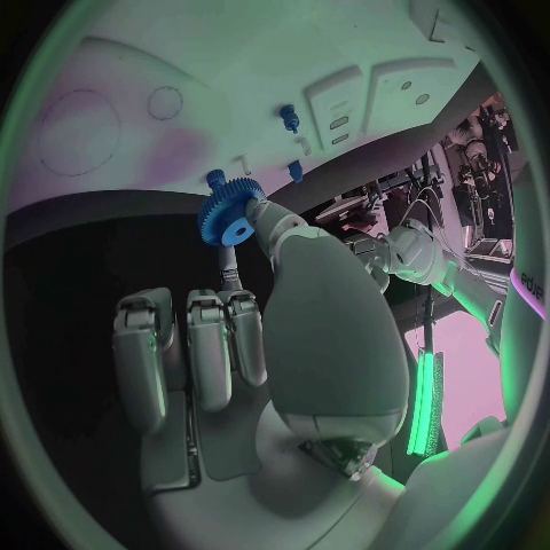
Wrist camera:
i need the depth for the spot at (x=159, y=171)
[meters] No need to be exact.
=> The spot at (x=159, y=171) sits about 0.11 meters away.
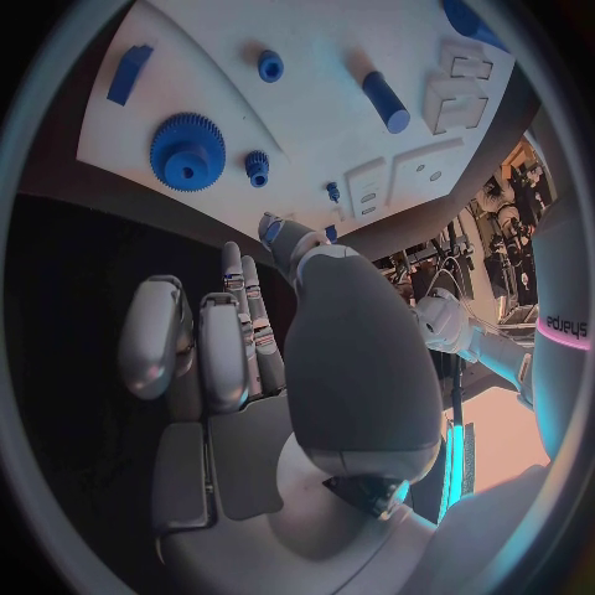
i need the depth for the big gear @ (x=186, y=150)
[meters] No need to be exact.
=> The big gear @ (x=186, y=150) sits about 0.08 meters away.
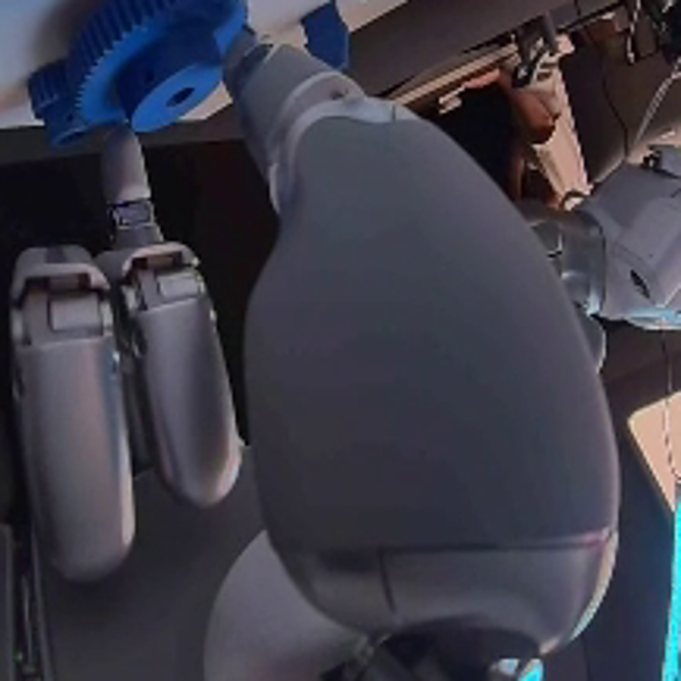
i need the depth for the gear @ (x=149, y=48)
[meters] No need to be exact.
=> The gear @ (x=149, y=48) sits about 0.10 meters away.
